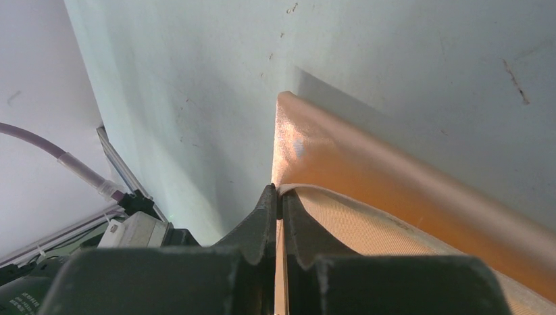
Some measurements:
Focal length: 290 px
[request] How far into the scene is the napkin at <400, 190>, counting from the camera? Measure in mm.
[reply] 121 mm
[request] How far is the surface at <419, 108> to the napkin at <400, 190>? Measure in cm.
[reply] 3.4 cm
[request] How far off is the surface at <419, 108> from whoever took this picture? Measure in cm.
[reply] 11.2 cm
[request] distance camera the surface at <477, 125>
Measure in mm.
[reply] 100 mm
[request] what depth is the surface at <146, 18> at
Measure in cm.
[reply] 26.0 cm
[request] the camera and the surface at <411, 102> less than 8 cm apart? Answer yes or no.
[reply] no
